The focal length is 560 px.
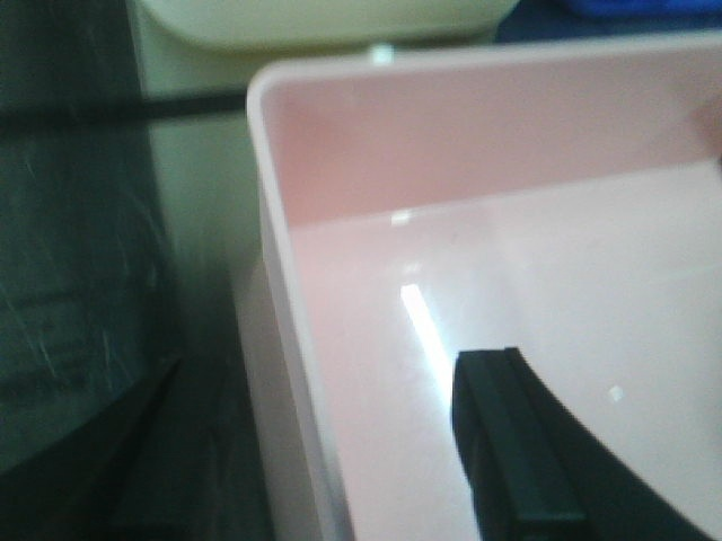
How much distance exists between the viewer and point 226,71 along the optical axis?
305mm

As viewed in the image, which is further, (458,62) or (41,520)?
(458,62)

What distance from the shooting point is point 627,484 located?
73 millimetres

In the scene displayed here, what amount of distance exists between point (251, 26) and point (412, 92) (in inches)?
5.19

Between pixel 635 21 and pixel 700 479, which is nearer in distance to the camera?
pixel 700 479

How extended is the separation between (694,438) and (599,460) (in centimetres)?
23.0

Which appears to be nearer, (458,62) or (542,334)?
(458,62)

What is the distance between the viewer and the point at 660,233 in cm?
30.5

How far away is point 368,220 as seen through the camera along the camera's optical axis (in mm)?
276

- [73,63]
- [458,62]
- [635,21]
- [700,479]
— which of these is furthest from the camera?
[635,21]

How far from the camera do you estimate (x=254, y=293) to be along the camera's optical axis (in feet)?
0.84

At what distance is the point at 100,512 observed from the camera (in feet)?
0.23

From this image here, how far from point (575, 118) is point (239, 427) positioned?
0.20 metres

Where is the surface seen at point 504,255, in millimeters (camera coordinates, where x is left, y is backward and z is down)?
(-79, -281, 5)

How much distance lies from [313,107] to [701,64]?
0.552 feet

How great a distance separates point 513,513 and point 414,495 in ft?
0.57

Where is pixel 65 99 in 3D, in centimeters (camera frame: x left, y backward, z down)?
(14.3, -28.3, -7.4)

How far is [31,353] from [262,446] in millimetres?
102

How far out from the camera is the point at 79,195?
26.2cm

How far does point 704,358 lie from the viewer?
0.912 feet

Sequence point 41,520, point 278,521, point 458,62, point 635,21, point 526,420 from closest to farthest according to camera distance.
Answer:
point 41,520, point 526,420, point 458,62, point 278,521, point 635,21

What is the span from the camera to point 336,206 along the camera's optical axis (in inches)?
10.23

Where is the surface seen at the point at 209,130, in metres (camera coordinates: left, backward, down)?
(0.072, -0.289, -0.060)
